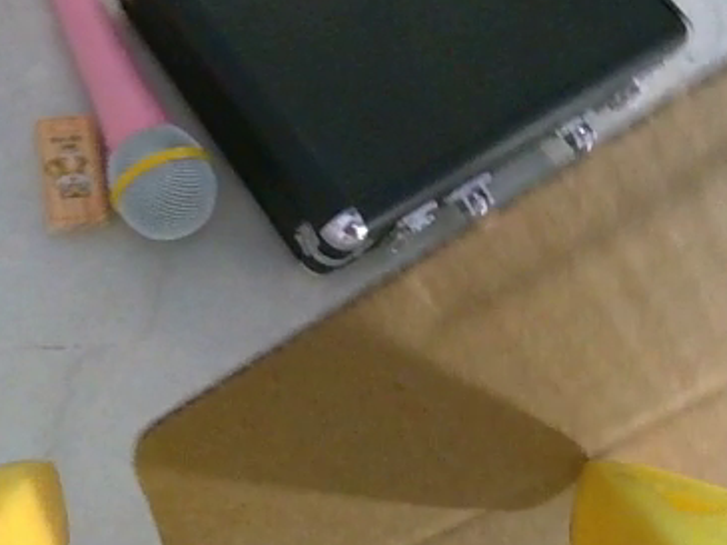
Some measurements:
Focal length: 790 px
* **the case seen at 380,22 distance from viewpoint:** 419mm
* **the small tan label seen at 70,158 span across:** 29mm
